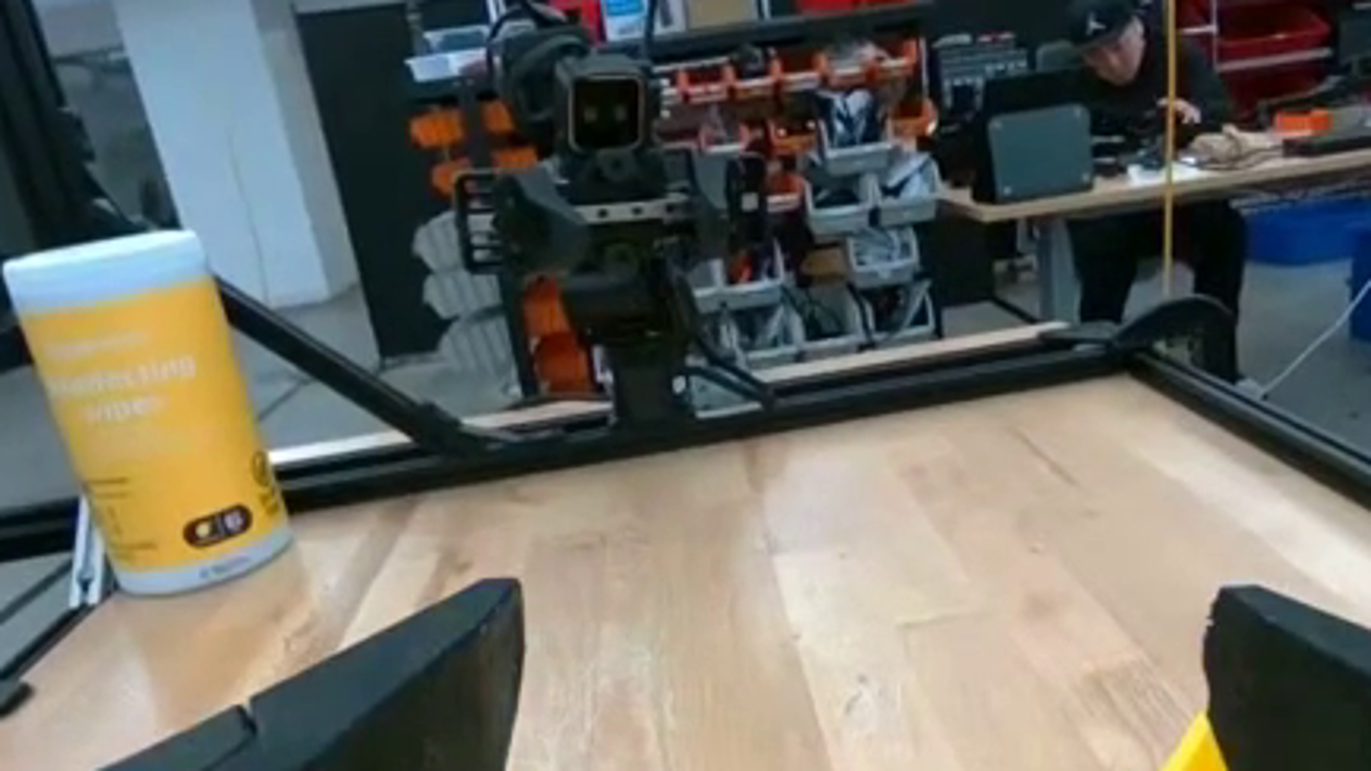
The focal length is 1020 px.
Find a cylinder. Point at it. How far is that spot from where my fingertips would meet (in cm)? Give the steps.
Where the fingertips would meet: pixel (856, 617), depth ≈ 10.9 cm
Cylinder: pixel (115, 298), depth ≈ 58.0 cm
Forward = object depth - fingertip depth = 58.0 - 10.9 = 47.1 cm
Right of the fingertips ≈ -37.8 cm
Down from the fingertips ≈ -10.2 cm
Distance = √(forward² + right² + down²) = √(47.1² + (-37.8)² + (-10.2)²) = 61.2 cm
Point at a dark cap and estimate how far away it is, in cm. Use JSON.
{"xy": [1091, 30], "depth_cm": 237.3}
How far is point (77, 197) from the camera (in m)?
0.659
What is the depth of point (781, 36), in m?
2.202
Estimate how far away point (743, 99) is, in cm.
230.4
